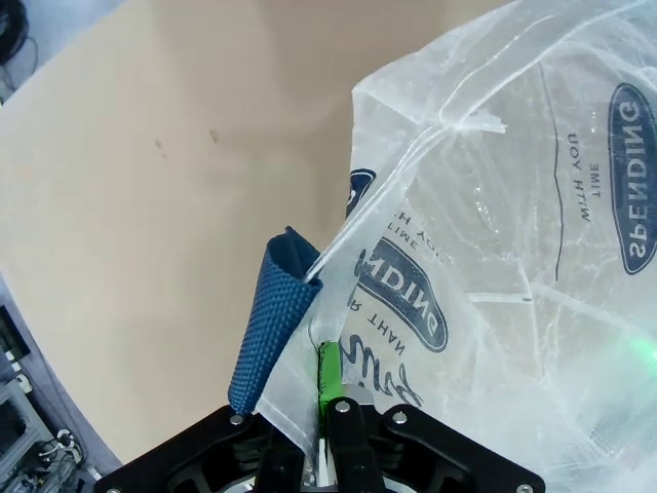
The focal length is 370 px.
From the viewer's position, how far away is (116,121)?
32.6 centimetres

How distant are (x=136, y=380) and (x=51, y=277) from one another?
167 mm

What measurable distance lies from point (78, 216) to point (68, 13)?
1320mm

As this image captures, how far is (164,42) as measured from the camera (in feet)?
1.002

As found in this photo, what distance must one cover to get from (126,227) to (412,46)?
339 mm

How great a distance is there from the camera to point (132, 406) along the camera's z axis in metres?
0.413

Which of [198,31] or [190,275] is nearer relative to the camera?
[198,31]

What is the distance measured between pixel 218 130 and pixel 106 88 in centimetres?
14.2

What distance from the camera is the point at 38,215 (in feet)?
1.157

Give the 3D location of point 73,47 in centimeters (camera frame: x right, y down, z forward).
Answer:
(-28.7, -23.0, 30.2)

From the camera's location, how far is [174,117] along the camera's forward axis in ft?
1.068

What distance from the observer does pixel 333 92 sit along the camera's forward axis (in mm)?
318

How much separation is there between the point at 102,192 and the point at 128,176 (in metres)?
0.040

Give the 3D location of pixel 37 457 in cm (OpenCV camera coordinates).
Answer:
(-164.8, 116.6, 139.4)

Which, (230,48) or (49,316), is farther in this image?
(49,316)

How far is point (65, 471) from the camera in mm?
1447

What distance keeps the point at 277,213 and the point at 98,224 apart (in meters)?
0.205

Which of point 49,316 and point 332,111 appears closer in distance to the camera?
point 332,111

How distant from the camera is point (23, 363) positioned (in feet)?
4.853

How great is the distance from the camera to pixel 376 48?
306 mm

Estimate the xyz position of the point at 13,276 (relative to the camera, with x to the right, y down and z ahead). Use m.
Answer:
(-0.426, 0.034, 0.375)
